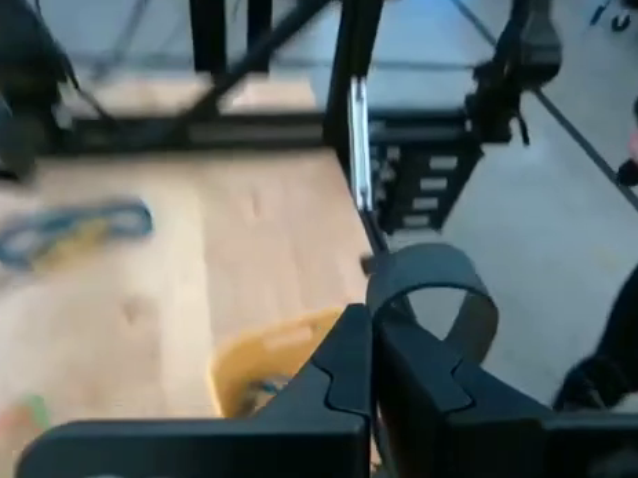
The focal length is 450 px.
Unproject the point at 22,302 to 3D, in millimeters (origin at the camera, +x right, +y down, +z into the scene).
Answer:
(-275, 59, 413)

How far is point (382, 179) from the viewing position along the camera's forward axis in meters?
0.684

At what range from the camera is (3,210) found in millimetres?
479

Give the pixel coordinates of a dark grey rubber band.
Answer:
(434,280)

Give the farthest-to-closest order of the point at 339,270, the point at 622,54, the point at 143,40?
the point at 622,54 → the point at 143,40 → the point at 339,270

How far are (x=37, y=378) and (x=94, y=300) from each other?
0.080 m

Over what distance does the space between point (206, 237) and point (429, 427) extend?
45.2cm

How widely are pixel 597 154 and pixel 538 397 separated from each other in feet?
4.818

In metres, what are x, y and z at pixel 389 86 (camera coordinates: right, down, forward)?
(0.372, -0.809, 2.357)

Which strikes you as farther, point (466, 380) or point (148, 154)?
point (148, 154)

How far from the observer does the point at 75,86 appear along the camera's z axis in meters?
0.614

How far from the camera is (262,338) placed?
1.133 feet

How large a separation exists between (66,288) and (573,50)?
3491 millimetres

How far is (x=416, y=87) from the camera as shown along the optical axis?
238.3 cm

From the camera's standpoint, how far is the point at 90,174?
0.530m

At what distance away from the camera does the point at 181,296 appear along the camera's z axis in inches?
17.34

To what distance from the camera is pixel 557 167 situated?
208.2 cm

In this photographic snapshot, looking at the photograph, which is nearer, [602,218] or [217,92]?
[217,92]
